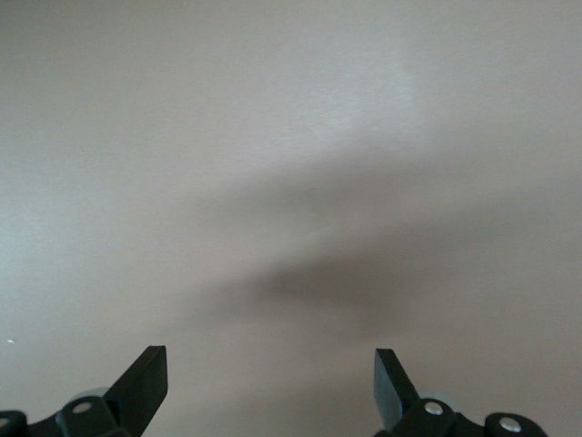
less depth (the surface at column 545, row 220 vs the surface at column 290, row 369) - the surface at column 545, row 220
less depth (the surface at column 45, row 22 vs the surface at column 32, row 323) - the surface at column 45, row 22
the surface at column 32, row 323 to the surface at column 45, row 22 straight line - 9 inches
